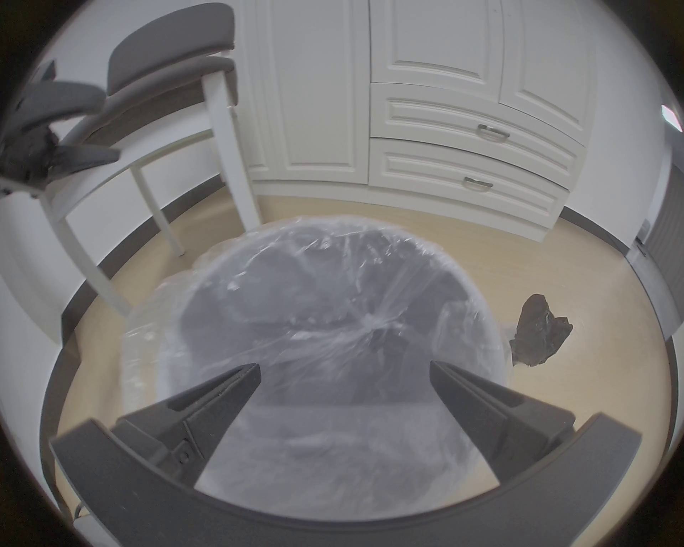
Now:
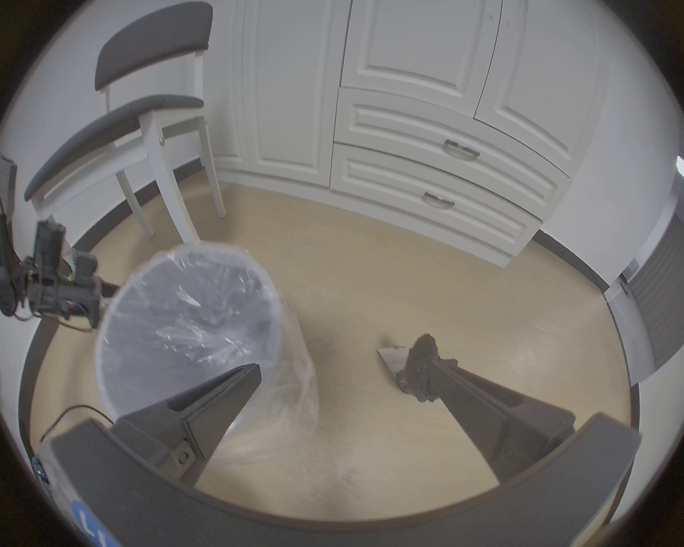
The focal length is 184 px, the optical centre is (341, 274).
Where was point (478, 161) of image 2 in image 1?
[508, 142]
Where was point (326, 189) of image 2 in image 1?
[363, 187]
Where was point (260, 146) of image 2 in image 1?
[288, 151]
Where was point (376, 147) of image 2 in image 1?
[413, 138]
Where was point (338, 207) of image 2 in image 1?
[376, 204]
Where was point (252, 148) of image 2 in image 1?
[280, 155]
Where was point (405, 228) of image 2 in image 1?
[446, 216]
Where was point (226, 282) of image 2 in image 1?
[353, 258]
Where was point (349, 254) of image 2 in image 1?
hidden
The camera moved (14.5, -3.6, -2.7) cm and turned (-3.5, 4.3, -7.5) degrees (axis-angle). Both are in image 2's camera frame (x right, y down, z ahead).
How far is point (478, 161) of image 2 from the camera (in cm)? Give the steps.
Match in image 1: (508, 142)
Lens distortion: too large to triangulate
Estimated depth ≈ 41.9 cm
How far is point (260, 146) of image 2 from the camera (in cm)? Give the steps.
Match in image 1: (288, 151)
Lens distortion: too large to triangulate
Estimated depth ≈ 63.3 cm
